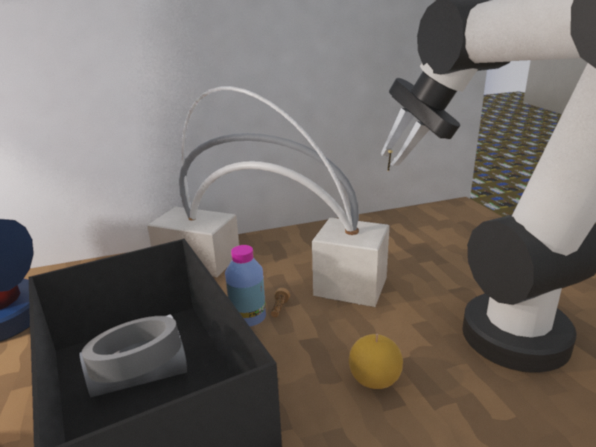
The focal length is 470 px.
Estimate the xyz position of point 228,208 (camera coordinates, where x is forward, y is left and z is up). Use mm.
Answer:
(921, 138, 30)

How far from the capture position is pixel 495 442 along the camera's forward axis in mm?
484

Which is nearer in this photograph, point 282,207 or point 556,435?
point 556,435

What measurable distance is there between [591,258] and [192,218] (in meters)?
0.591

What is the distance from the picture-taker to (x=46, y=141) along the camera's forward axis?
774mm

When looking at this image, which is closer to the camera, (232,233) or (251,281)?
(251,281)

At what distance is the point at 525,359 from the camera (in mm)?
561

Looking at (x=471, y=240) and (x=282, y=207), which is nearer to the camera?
(x=471, y=240)

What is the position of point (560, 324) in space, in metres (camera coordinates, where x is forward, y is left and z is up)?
(0.600, -0.338, -0.130)

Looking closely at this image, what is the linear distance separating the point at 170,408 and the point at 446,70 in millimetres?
572

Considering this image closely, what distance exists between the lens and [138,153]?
82.7cm

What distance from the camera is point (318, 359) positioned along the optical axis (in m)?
0.606

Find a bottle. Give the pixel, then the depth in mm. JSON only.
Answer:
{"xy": [246, 284], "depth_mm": 643}

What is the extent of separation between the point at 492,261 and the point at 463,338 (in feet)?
0.433

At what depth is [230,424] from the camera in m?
0.428

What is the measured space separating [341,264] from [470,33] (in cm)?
36.3

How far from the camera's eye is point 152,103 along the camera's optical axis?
0.802 metres

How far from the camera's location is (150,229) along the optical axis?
0.805 metres
